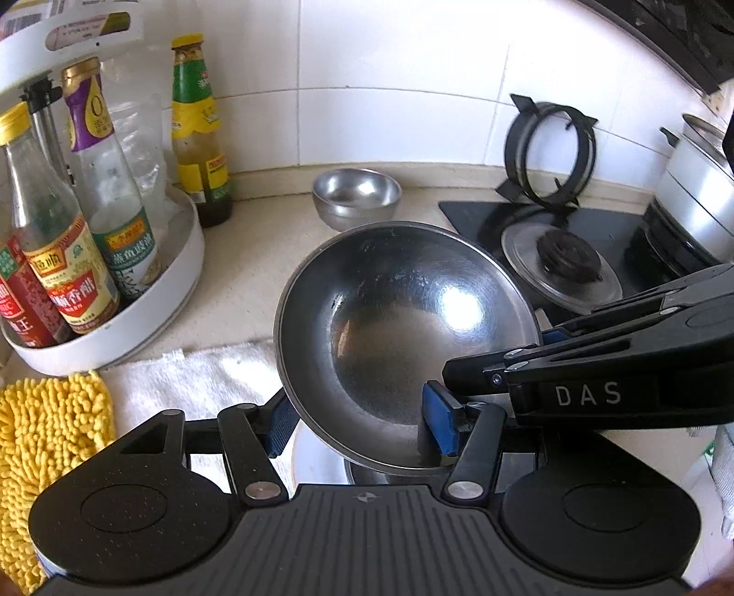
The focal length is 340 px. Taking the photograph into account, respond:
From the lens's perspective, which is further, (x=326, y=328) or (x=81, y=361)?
(x=81, y=361)

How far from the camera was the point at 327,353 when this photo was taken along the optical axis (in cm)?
14.7

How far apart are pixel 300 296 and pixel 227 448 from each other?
77 mm

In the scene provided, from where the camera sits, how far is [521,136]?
0.455m

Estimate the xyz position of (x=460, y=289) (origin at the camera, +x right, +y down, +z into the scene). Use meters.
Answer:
(0.045, -0.010, 0.163)

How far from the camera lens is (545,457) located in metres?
0.070

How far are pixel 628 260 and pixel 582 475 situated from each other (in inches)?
23.19

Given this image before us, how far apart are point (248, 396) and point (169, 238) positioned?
21.3 cm

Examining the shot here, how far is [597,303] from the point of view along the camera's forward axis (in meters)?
0.373

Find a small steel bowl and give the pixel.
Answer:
[356,197]

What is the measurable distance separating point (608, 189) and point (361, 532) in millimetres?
879

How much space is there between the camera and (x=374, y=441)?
13.0 cm

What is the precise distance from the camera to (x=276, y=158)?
46.5cm

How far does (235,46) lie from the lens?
32.3 cm

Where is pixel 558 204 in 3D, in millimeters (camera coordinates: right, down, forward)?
(358, -198, 548)

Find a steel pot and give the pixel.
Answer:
(697, 193)

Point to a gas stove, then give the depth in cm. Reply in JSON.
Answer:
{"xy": [574, 239], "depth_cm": 42.7}

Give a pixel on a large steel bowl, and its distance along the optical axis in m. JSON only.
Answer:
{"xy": [404, 330], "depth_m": 0.165}

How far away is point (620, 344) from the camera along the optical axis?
0.072m

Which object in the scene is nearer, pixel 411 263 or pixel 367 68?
pixel 411 263

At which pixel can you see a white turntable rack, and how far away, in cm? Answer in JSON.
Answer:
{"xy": [138, 317], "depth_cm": 26.2}

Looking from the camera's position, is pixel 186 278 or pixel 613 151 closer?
pixel 186 278

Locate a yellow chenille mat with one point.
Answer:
[51,436]
